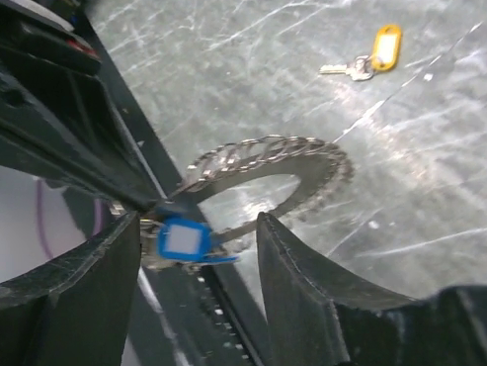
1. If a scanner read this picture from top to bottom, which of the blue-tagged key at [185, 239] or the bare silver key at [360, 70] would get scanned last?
The blue-tagged key
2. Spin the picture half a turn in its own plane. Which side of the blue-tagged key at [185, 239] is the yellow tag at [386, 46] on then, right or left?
Left
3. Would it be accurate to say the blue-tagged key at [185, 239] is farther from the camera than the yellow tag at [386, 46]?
No
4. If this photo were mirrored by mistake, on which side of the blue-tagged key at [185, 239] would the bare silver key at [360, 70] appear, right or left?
Left
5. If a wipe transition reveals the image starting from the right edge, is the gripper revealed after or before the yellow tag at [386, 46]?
After
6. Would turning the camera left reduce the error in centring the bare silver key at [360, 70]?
No
